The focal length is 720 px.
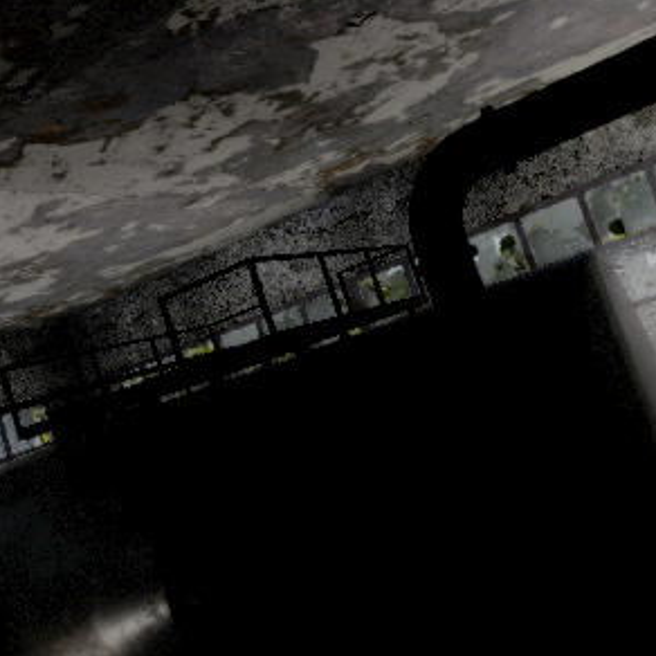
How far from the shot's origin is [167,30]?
6480 millimetres

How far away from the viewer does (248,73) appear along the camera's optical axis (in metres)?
7.92

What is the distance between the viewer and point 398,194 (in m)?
15.0

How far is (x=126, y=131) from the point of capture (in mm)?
8547

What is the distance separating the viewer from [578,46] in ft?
34.7

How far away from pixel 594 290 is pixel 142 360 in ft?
48.6

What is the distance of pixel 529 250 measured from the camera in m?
13.8

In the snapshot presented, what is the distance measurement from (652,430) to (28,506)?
733 centimetres

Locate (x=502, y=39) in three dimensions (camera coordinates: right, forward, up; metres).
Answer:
(2.37, 9.29, 3.94)

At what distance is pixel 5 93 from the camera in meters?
6.78

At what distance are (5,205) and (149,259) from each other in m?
6.29

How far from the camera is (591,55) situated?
11282 millimetres

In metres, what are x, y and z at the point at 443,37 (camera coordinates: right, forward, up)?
(1.45, 8.59, 3.65)

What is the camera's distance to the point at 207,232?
15291 mm

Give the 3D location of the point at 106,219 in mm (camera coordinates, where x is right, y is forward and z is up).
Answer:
(-3555, 11929, 1818)
